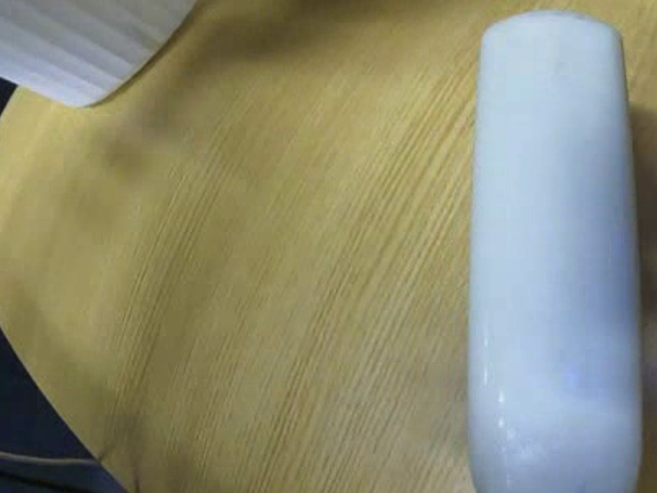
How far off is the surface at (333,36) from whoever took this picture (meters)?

I'd say 0.24 meters.

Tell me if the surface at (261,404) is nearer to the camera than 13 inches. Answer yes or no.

yes

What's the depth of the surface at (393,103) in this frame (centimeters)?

It's 21 centimeters away.

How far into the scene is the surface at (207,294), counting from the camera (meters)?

About 0.24 meters.

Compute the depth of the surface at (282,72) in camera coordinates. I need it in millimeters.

That's 252 millimeters.

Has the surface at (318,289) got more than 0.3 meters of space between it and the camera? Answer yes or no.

no

